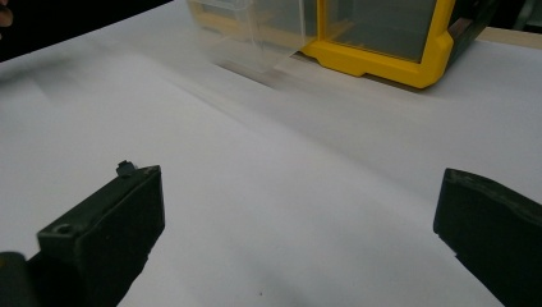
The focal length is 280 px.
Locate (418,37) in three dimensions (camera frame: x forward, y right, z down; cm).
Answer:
(24.8, 13.4, -10.5)

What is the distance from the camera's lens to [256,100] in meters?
0.29

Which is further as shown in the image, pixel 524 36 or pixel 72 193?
pixel 524 36

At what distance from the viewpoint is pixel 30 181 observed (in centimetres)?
25.8

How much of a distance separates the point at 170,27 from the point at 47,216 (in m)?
0.39

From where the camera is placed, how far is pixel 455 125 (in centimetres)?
22.8

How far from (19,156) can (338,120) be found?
32.7 centimetres

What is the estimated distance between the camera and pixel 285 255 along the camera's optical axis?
17.3 centimetres

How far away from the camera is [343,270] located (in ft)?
0.53

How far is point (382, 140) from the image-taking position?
0.23m

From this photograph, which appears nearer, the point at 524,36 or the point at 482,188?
the point at 482,188

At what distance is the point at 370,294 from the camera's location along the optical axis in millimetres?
150

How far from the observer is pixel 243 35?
0.27 m

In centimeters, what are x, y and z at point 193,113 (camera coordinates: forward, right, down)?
(29.6, -8.1, -4.4)

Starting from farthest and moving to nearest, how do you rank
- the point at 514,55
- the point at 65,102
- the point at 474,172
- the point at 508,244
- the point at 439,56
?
the point at 65,102
the point at 514,55
the point at 439,56
the point at 474,172
the point at 508,244

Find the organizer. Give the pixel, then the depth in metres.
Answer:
[384, 60], 0.274 metres

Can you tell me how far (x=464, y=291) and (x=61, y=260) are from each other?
0.581 ft

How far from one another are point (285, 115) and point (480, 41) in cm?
24.5
